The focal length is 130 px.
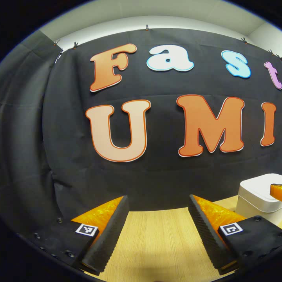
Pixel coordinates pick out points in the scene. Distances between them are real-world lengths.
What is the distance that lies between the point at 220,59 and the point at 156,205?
0.987 metres

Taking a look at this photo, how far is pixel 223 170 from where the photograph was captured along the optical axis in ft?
1.716

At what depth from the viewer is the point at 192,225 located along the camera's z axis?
440mm

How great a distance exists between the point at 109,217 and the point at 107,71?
2.086ft

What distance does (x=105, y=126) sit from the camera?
53.0 centimetres

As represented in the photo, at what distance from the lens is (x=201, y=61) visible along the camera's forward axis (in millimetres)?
462

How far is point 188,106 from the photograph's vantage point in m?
0.493

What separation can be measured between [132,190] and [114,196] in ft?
0.359

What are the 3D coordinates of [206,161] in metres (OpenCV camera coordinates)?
(0.307, 0.111, 0.525)

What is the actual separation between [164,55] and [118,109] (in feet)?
1.245

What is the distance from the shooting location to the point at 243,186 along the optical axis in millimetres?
290

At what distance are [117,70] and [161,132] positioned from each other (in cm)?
40.1

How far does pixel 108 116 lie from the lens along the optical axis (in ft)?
1.724

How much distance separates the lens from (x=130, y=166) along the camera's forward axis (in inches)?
21.65

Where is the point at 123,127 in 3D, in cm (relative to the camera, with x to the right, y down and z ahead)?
(-7.3, -6.5, 52.7)

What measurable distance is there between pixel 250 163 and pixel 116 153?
0.729 metres

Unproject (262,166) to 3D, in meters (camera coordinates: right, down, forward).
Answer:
(0.757, 0.184, 0.493)

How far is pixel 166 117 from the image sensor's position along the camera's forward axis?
1.666 feet
